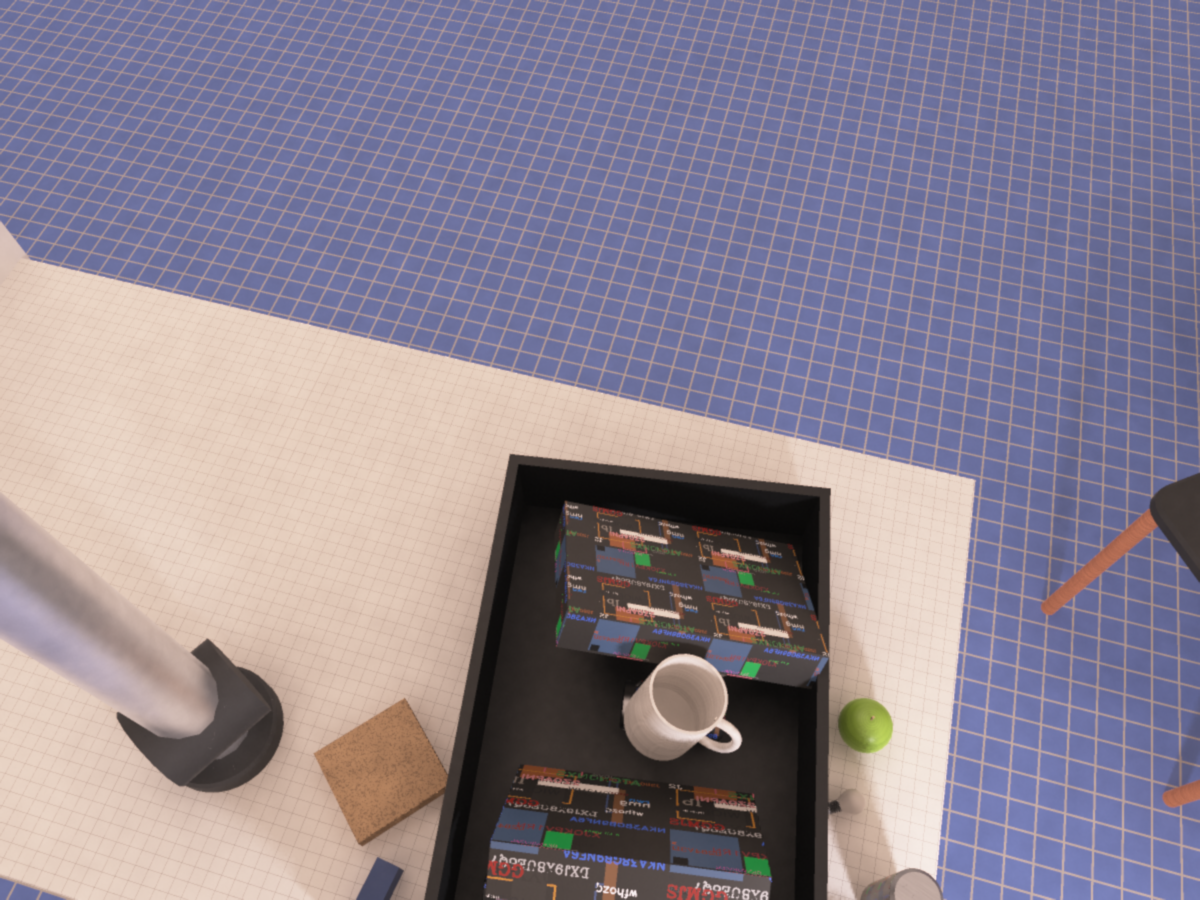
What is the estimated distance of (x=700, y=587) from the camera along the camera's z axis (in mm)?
1105

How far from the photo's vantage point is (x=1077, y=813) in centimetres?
170.6

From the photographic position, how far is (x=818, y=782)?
102.5cm

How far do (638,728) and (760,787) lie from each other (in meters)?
0.193

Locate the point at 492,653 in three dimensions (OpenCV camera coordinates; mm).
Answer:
(-129, 244, 1165)

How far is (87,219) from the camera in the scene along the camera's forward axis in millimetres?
2380

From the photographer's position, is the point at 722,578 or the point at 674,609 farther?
the point at 722,578

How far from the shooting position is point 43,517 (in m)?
1.309

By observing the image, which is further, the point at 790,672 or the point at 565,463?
the point at 565,463

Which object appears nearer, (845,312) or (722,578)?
(722,578)

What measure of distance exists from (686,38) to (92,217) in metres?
1.624

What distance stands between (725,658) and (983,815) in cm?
93.3

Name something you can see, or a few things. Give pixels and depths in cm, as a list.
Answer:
- bulb (848,803): 110.5 cm

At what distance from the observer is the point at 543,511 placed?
4.296 feet

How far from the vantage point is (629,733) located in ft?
3.537

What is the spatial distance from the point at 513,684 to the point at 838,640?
0.411 m

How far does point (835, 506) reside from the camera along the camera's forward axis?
4.317 feet

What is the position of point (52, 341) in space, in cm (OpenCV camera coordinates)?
(-81.7, -16.2, 145.0)
